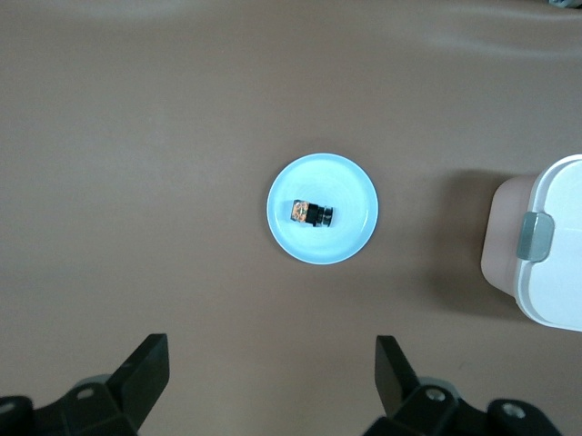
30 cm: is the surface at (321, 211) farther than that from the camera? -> yep
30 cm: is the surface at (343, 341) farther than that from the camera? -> yep
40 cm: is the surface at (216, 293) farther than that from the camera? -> yep
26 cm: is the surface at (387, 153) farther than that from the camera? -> yep
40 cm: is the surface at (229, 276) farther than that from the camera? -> yep
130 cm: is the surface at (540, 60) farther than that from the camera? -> nope
